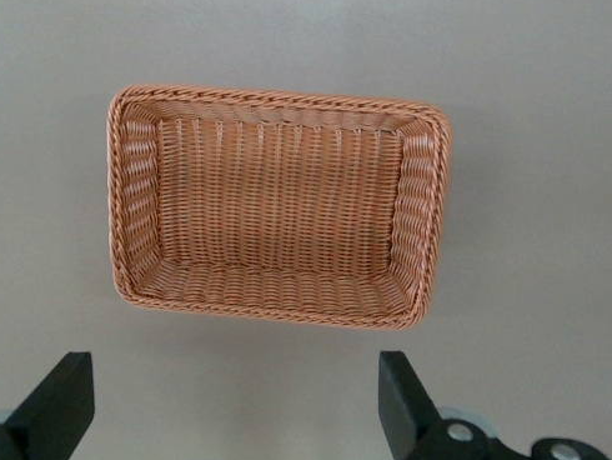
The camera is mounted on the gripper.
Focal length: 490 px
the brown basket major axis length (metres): 0.343
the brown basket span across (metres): 0.240
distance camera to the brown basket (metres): 0.561
